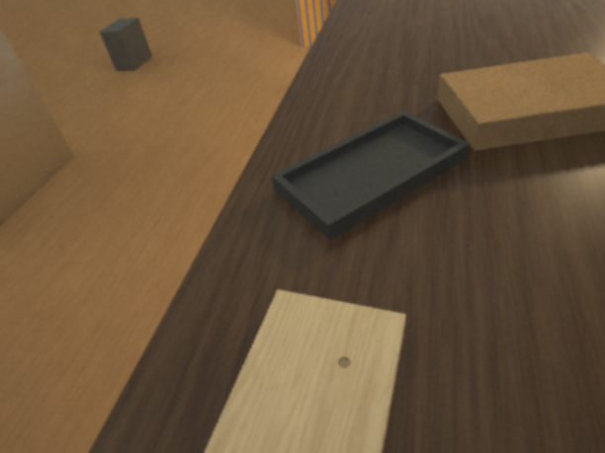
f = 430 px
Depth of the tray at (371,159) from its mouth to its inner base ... 0.9 cm
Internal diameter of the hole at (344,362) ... 0.6 cm
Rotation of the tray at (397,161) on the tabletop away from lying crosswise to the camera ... 34°
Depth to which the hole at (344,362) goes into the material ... 0.3 cm
